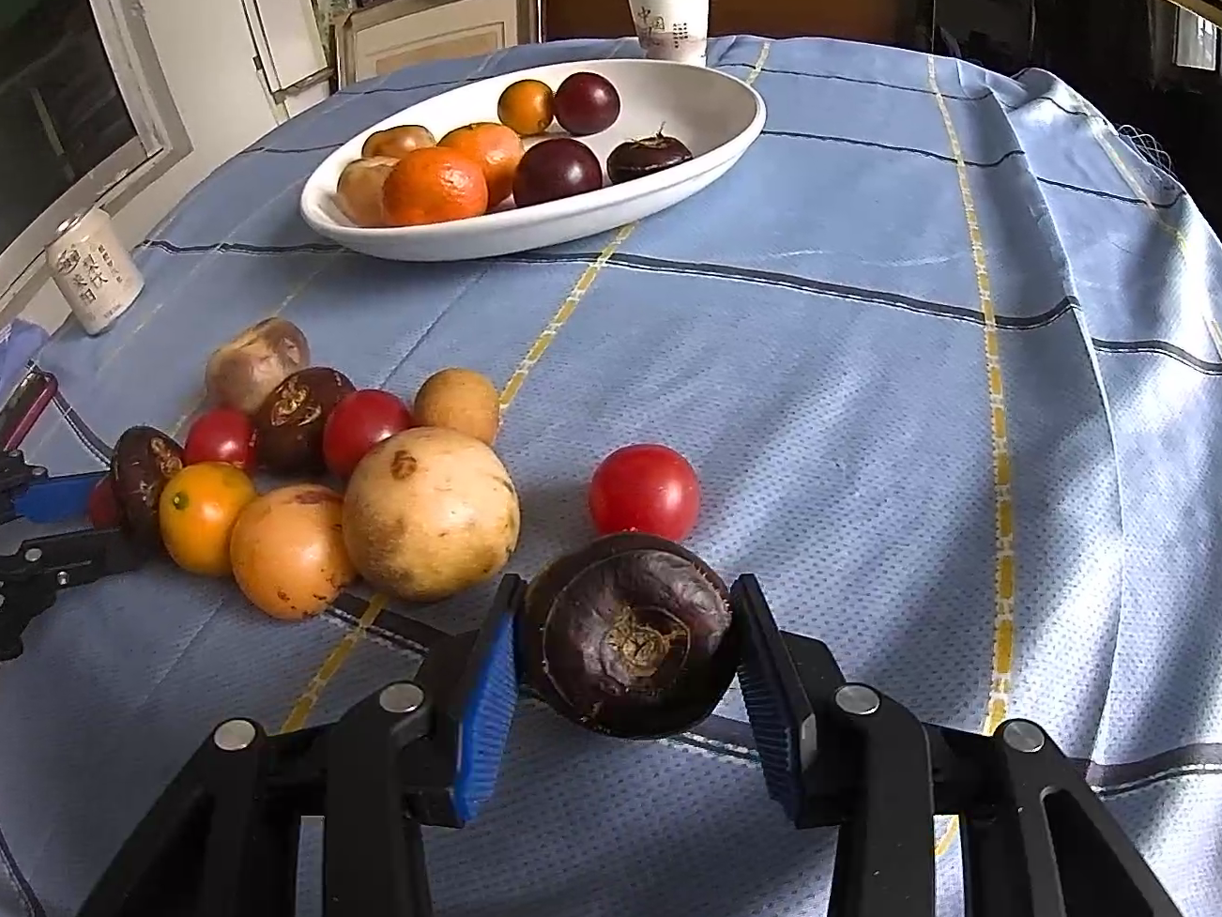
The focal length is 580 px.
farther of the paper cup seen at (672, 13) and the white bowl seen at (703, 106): The paper cup.
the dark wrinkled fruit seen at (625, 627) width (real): 0.041 metres.
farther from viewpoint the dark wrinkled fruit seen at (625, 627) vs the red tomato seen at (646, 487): The red tomato.
